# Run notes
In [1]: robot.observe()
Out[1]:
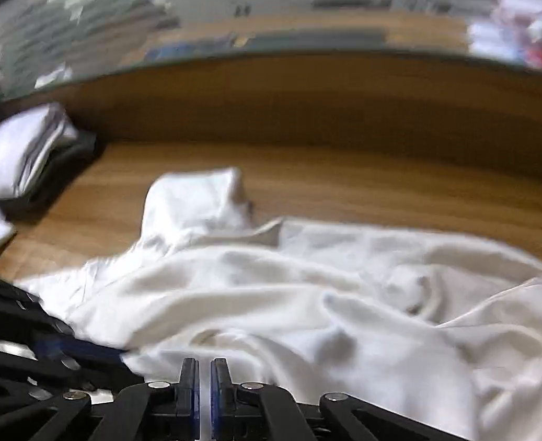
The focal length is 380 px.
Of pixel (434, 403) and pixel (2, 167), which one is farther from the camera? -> pixel (2, 167)
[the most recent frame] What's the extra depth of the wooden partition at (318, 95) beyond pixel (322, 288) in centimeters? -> about 15.7 cm
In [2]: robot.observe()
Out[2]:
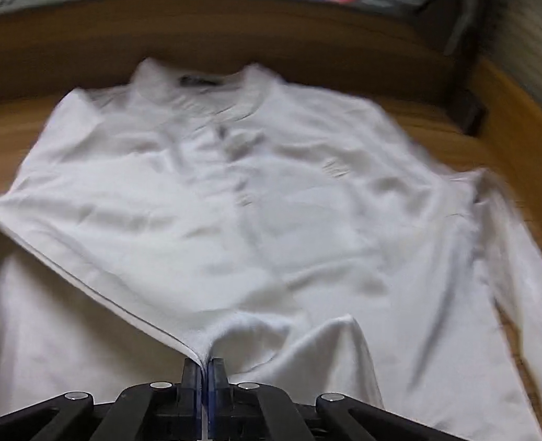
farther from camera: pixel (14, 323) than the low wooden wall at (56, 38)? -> no
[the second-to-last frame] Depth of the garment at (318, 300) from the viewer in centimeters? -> about 31.0 cm
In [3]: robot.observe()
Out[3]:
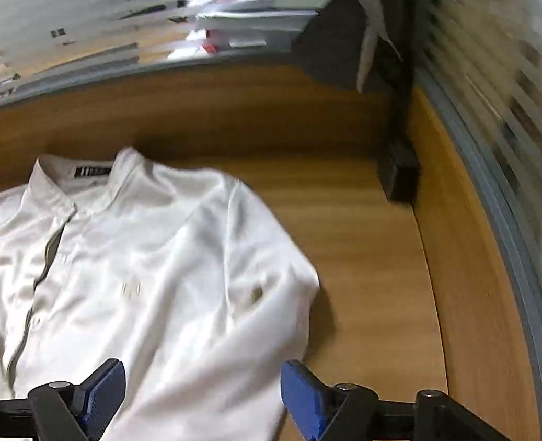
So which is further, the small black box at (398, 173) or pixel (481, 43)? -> the small black box at (398, 173)
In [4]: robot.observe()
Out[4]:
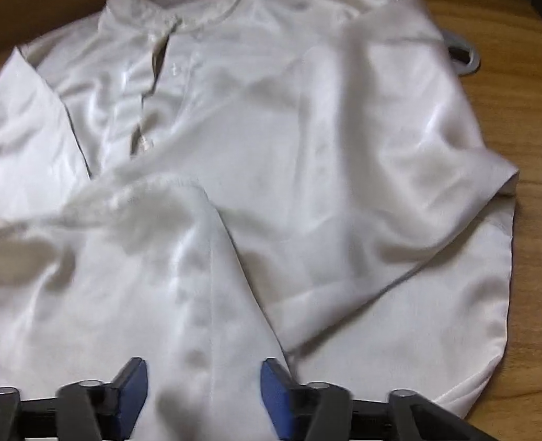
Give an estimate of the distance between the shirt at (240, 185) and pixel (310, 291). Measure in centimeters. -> about 8.2 cm
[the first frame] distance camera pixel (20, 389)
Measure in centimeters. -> about 11.3 cm
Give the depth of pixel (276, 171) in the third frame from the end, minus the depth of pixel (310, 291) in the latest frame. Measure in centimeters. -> 21.2 cm
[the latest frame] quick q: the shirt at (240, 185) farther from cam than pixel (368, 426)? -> yes
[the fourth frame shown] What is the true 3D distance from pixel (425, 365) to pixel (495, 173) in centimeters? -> about 10.9 cm
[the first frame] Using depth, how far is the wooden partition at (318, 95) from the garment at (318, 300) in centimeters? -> about 27.7 cm
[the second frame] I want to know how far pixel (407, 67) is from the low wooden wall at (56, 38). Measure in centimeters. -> about 50.5 cm
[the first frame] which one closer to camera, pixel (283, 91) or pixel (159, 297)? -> pixel (159, 297)
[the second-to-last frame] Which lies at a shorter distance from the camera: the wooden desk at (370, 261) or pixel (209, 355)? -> pixel (209, 355)
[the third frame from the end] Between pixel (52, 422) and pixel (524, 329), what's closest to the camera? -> pixel (52, 422)
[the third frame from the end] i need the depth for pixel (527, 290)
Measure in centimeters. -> about 34.3 cm
